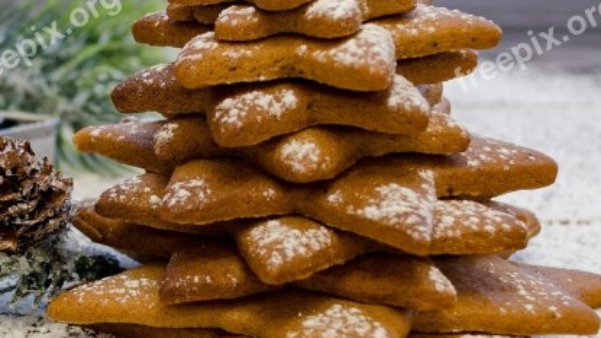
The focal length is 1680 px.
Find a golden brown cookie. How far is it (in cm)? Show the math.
Location: (356, 190)
Endpoints: (162, 202), (553, 179)
Apparent size = √((553 - 162)² + (202 - 179)²) = 392 px
True size ≈ 9.1 cm
Depth = focal length × true size / apparent size = 1680 × 9.1 / 392 = 39.0 cm
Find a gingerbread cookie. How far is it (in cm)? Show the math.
Location: (265, 155)
Endpoints: (77, 144), (465, 147)
Apparent size = √((465 - 77)² + (147 - 144)²) = 388 px
True size ≈ 9.2 cm
Depth = focal length × true size / apparent size = 1680 × 9.2 / 388 = 39.8 cm
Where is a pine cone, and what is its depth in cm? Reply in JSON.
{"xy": [19, 195], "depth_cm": 41.4}
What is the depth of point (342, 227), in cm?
38.5
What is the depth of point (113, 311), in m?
0.41
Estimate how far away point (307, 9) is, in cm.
39.3
